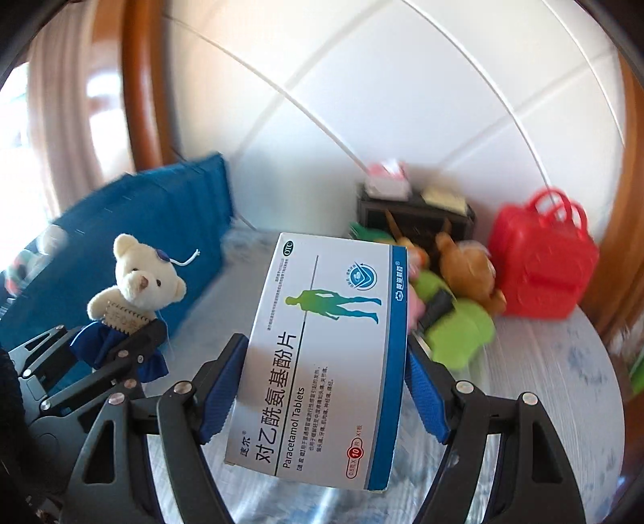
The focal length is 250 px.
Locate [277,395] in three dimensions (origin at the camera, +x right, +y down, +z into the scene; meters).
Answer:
(-0.018, 0.051, 0.093)

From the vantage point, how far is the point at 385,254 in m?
0.122

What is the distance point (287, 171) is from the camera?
2.192 feet

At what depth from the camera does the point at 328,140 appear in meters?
0.582

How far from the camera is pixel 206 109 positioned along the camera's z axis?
0.595m

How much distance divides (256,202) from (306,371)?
74.3cm

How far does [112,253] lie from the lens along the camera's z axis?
256 millimetres

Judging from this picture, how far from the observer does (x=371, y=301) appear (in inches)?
4.39

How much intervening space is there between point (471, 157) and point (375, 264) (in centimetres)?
58.0

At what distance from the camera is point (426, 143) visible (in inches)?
20.13

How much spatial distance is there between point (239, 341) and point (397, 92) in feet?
2.035

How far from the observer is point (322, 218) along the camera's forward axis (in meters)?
0.729

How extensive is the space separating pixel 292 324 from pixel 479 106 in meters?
0.646

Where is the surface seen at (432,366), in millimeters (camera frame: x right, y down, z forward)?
(43, 36, 85)

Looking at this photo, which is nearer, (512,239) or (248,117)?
(512,239)

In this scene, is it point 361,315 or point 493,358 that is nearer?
point 361,315

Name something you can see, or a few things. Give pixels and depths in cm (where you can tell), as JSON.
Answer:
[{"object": "red plastic bag", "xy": [539, 262]}, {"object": "green plush", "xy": [455, 335], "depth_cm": 33.7}, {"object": "black box", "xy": [415, 210], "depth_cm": 50.2}, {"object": "brown bear", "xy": [463, 262], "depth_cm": 36.5}, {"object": "grey table", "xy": [543, 383]}]

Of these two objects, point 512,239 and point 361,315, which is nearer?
point 361,315
